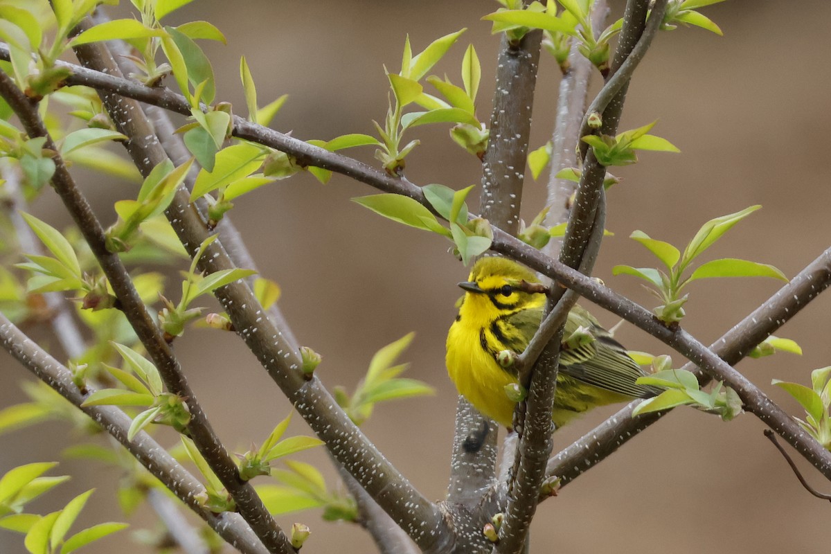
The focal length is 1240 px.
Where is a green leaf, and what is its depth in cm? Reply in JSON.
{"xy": [735, 270], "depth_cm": 56.1}
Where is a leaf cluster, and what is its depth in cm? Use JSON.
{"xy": [680, 263], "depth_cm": 56.1}
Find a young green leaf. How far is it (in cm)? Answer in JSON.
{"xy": [115, 32], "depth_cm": 50.7}
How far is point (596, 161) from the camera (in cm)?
51.1
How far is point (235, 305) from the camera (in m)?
0.636
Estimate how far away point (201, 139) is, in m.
0.506
